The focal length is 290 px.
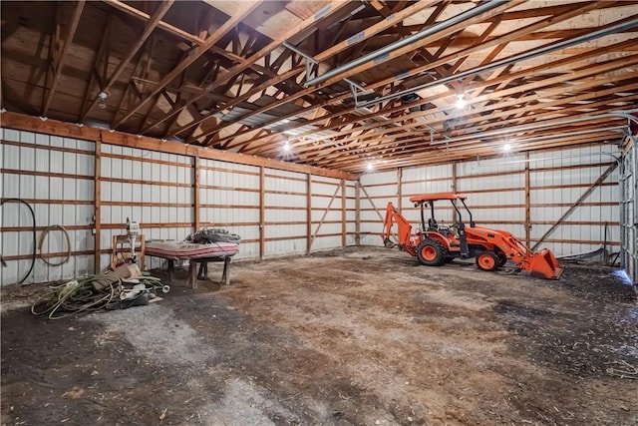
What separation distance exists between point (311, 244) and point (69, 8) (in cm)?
831

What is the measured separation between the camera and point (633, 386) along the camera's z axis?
2160 mm

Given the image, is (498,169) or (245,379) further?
(498,169)

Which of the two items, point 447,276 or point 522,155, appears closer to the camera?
point 447,276

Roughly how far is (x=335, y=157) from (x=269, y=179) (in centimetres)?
219

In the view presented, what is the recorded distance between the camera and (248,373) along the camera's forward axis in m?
2.36

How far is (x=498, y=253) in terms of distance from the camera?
21.9 ft

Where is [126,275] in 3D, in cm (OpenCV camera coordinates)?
(-301, 98, 454)

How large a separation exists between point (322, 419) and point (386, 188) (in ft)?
33.6

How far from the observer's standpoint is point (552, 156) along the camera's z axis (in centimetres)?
791

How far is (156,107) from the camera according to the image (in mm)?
5688

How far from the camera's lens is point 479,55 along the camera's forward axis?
371cm

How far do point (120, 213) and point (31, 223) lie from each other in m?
1.38

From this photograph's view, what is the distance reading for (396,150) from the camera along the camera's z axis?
8383 millimetres

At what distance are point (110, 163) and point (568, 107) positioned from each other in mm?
8959

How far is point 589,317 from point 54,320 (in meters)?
6.54

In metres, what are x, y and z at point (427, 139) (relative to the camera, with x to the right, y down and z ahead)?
(2.69, -1.83, 7.23)

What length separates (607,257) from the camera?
23.6 ft

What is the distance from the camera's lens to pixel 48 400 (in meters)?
2.02

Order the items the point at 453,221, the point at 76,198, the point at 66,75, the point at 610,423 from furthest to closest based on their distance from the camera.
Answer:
the point at 453,221 > the point at 76,198 > the point at 66,75 > the point at 610,423

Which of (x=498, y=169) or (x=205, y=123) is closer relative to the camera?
(x=205, y=123)

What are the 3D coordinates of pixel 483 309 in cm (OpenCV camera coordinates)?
(222, 130, 392)

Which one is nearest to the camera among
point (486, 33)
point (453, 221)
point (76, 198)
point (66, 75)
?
point (486, 33)
